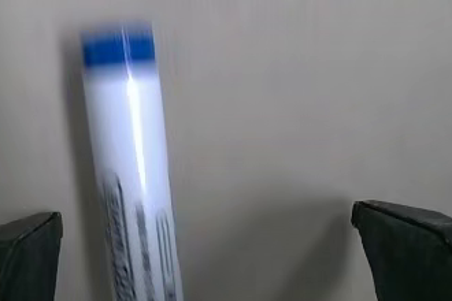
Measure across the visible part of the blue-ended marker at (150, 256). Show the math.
Actual span ≈ 1.4 cm
Opposite edges: (106, 262), (177, 253)
Span in pixels = √((177 - 106)² + (262 - 253)²) = 72 px
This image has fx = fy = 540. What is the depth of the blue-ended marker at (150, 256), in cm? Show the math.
Distance = focal length · actual span / span in pixels = 540 · 1.4 / 72 = 10.5 cm
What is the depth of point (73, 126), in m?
0.105
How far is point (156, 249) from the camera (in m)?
0.101
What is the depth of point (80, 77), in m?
0.104
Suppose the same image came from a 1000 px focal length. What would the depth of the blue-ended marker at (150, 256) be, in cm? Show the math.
Distance = focal length · actual span / span in pixels = 1000 · 1.4 / 72 = 19.4 cm
